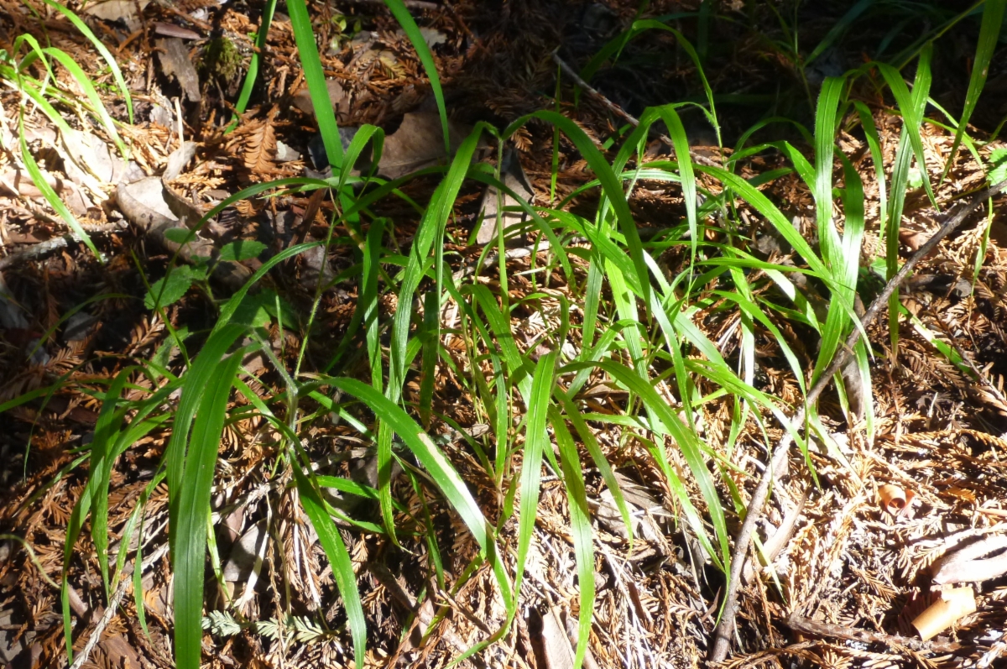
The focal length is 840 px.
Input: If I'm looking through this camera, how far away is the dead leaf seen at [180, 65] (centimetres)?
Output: 60.1 cm.
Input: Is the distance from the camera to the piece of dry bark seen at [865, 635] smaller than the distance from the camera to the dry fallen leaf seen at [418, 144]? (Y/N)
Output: Y.
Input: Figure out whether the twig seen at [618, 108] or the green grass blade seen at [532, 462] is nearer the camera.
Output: The green grass blade.
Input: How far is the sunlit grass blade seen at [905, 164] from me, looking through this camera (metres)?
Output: 0.434 m.
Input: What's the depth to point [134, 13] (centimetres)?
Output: 61.4 cm.
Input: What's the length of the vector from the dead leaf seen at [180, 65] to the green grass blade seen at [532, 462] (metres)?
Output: 0.423 m.
